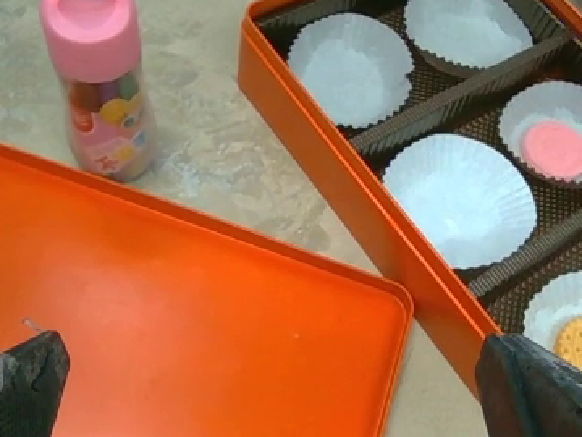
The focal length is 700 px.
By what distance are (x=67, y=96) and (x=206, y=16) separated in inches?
6.41

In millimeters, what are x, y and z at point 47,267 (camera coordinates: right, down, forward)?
(-131, 27, 380)

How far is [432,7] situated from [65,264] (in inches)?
11.64

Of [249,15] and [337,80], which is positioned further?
[337,80]

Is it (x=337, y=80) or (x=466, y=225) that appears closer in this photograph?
(x=466, y=225)

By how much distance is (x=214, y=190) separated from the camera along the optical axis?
0.416m

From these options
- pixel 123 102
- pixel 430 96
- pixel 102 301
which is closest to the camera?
pixel 123 102

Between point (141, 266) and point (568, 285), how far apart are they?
242 millimetres

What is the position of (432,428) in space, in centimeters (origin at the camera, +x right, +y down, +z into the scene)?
(7.5, 11.1, 36.2)

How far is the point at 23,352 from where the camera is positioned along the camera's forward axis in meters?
0.131

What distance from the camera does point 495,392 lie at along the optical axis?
0.425ft

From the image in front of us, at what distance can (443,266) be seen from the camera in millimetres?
343

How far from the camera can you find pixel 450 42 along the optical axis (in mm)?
471

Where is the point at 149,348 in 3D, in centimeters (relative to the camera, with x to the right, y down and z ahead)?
(-7.3, 6.8, 36.5)

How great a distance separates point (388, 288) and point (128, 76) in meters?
0.178

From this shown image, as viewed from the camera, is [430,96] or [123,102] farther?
[430,96]

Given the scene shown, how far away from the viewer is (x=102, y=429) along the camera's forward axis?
34.3 centimetres

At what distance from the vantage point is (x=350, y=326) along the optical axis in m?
0.382

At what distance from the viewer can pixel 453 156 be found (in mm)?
425

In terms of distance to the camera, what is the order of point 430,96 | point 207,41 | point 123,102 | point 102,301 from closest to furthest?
point 123,102
point 102,301
point 430,96
point 207,41

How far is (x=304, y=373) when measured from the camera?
367 millimetres

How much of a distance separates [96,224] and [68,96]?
80 mm

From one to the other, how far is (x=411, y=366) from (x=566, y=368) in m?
0.263
